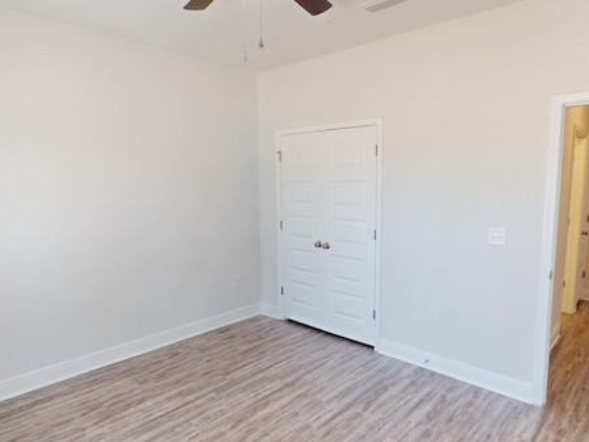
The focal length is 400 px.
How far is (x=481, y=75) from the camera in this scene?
114 inches

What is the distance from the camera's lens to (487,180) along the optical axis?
292 centimetres

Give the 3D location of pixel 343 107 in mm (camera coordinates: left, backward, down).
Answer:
(-477, -3791, -1085)

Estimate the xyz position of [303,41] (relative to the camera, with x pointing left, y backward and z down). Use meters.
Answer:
(-0.08, -3.50, -1.57)

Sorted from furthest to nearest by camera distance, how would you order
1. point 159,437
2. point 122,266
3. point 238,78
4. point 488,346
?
point 238,78, point 122,266, point 488,346, point 159,437

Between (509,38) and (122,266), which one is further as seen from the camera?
(122,266)

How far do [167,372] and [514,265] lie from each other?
290 centimetres

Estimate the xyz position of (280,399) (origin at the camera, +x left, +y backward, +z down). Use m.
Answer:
(0.10, -2.94, 1.32)

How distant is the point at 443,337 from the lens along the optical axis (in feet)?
10.7

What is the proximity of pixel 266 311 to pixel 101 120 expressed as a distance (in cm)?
269

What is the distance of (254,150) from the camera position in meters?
4.62

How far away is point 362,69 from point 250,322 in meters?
2.93

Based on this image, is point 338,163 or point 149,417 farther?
point 338,163

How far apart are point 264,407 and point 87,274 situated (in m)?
1.85

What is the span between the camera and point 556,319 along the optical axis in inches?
146

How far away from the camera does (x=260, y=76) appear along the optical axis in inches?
178

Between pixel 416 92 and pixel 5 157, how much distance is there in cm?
316

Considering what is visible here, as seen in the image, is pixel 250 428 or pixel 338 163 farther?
pixel 338 163

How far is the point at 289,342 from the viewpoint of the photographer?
3.97 meters

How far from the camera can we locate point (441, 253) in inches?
127

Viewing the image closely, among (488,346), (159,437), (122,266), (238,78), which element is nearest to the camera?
(159,437)

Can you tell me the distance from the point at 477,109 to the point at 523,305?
58.4 inches

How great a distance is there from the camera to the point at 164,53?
148 inches
